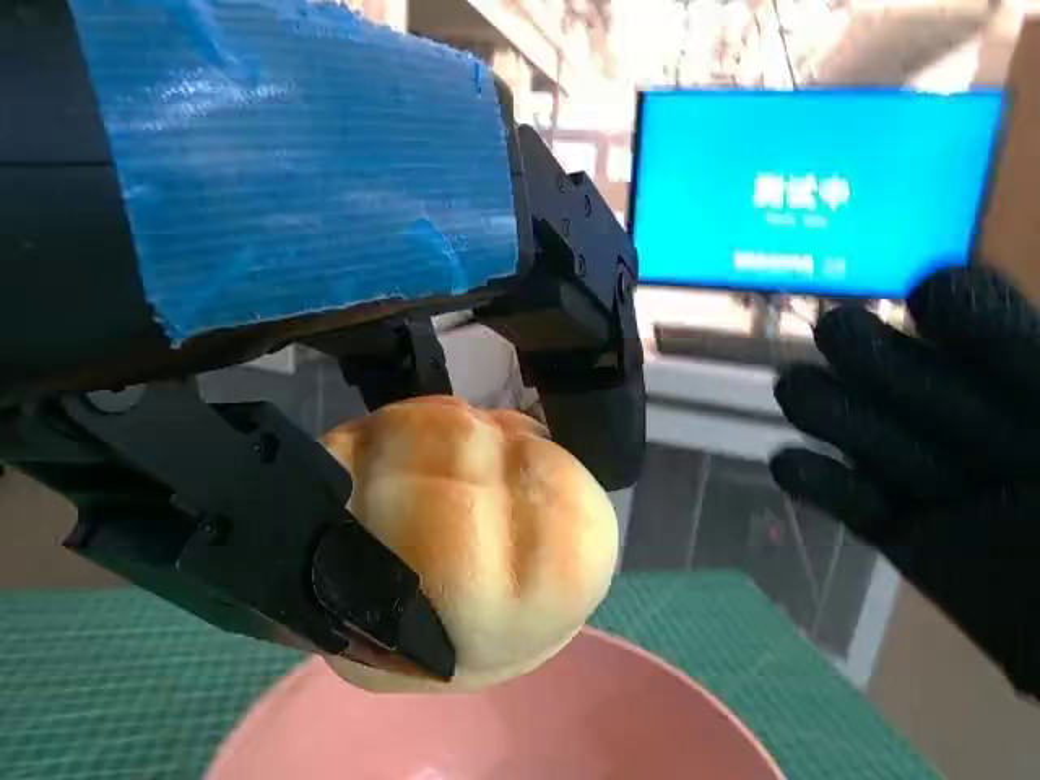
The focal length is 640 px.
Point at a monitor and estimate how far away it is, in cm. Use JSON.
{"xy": [832, 194], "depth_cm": 116.7}
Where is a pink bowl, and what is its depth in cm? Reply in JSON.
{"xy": [605, 714], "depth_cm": 29.4}
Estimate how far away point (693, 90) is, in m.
1.19
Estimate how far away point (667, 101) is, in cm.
119.9
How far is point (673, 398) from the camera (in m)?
1.11
